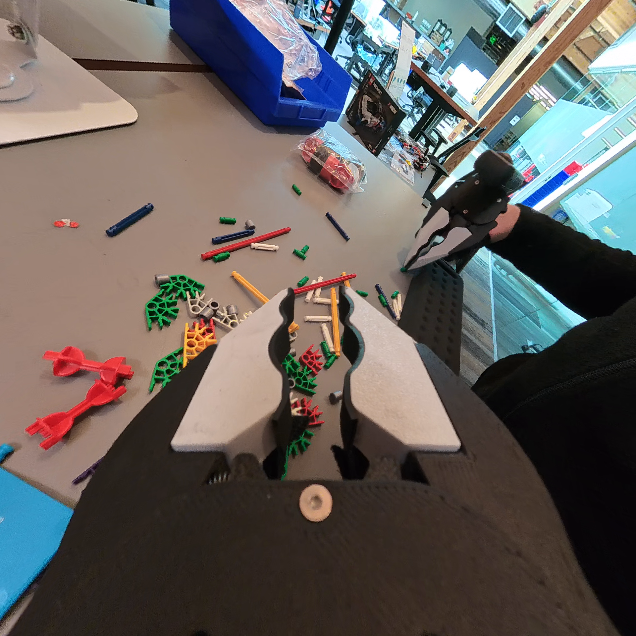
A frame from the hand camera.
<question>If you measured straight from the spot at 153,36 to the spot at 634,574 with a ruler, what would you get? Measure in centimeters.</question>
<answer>80.2</answer>
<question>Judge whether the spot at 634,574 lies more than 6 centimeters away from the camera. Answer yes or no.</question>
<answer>Yes</answer>
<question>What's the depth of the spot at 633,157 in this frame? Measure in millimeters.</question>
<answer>2736</answer>
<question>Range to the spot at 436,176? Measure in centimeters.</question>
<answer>233.5</answer>
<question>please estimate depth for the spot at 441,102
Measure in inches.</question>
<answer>87.7</answer>
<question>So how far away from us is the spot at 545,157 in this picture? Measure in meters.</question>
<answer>4.514</answer>
